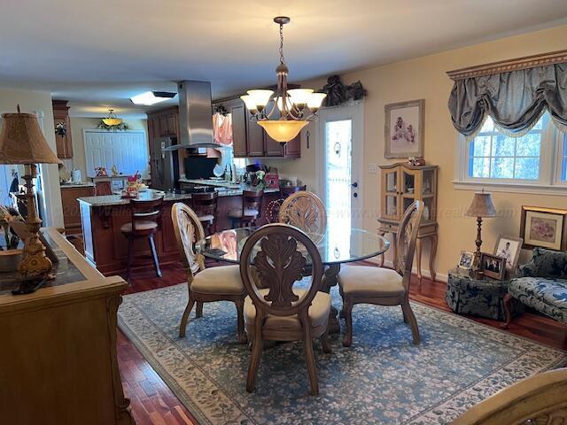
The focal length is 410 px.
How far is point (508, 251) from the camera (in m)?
3.512
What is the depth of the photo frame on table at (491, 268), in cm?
342.2
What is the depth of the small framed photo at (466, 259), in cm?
372.3
